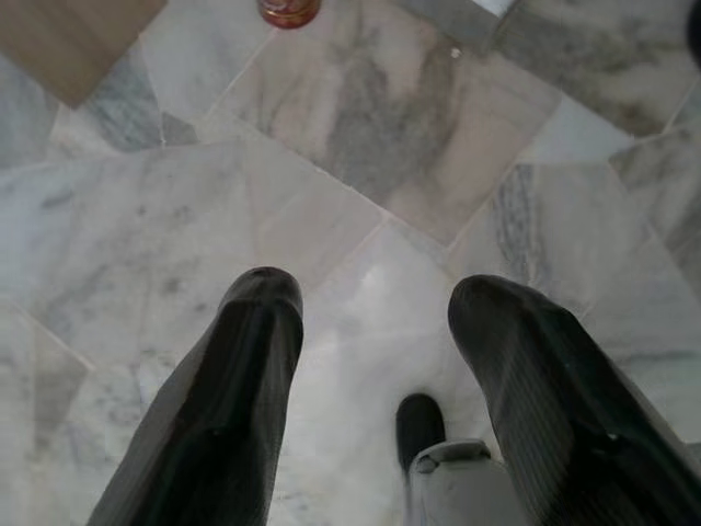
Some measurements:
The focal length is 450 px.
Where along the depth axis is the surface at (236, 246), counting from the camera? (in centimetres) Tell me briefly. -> The camera sees the surface at (236, 246) at a depth of 68.0 centimetres.
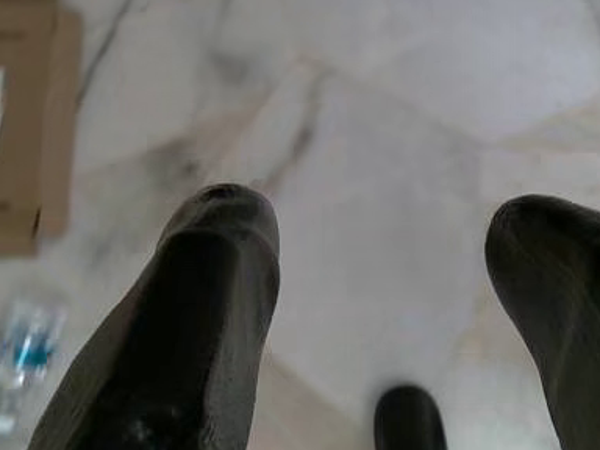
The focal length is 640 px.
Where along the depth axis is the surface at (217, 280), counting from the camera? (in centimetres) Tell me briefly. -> The camera sees the surface at (217, 280) at a depth of 6.7 centimetres.
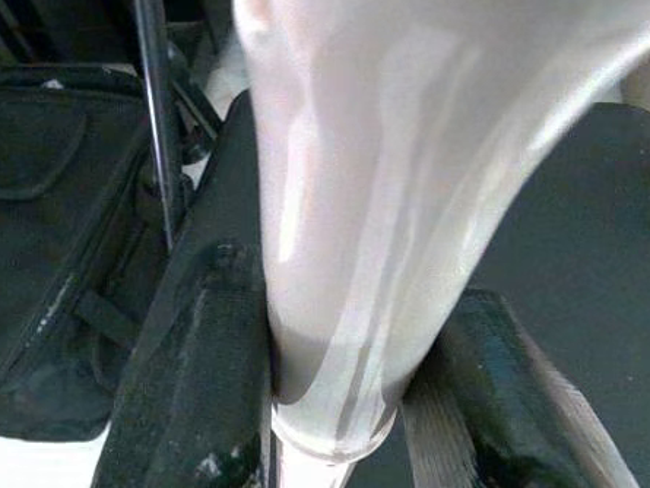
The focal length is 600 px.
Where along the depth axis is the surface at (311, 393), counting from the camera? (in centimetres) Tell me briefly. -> The camera sees the surface at (311, 393) at a depth of 8.3 centimetres.
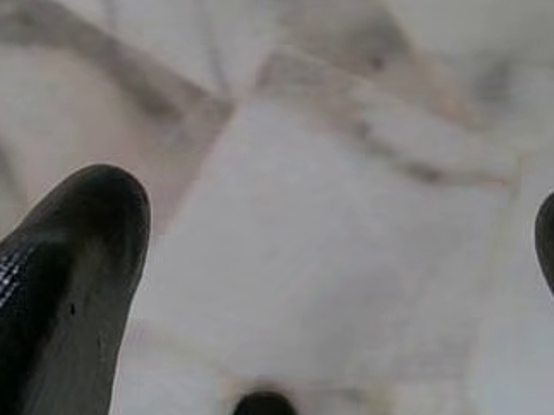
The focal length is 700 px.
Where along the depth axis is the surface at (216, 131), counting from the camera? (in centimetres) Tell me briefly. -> The camera sees the surface at (216, 131) at a depth of 70.8 centimetres.
